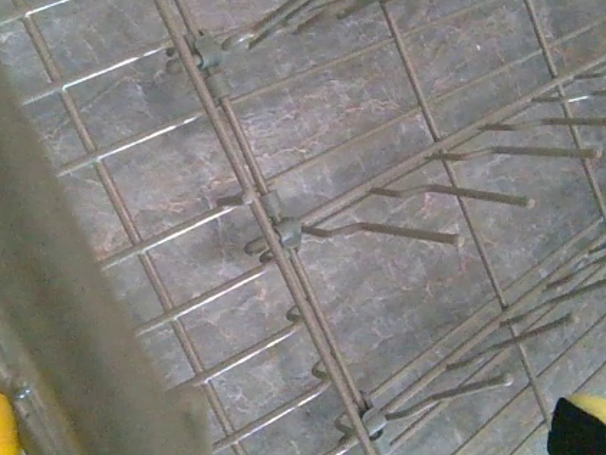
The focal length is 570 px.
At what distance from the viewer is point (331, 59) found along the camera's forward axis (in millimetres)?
319

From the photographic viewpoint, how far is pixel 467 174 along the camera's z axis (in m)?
0.363

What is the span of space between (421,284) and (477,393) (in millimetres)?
80

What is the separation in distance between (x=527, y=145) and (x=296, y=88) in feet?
0.593

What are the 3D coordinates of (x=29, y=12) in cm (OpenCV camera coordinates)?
(-12.1, -9.6, 24.3)

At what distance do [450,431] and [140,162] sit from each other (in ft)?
0.783

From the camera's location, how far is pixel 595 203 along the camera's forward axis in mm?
423

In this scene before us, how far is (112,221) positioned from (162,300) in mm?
44

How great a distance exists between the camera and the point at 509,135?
38.4 centimetres

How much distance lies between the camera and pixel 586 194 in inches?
16.49

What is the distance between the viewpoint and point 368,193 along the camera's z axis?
325mm

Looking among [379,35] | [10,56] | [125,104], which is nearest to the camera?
[10,56]

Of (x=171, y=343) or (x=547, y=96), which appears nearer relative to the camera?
(x=171, y=343)

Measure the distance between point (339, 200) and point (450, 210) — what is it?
0.081 metres

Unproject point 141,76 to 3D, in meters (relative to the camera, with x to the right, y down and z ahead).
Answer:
(-0.077, -0.072, 0.266)

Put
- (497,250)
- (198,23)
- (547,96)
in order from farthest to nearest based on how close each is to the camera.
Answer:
1. (547,96)
2. (497,250)
3. (198,23)

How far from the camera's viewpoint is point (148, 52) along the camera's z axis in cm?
26.8

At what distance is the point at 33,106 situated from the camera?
243mm

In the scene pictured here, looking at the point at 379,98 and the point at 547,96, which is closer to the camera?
the point at 379,98

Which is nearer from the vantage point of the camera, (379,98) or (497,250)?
(379,98)

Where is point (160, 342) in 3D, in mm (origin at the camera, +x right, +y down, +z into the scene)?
(-67, 54, 263)

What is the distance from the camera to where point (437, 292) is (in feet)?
1.131

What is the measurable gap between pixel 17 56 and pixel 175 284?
0.124m
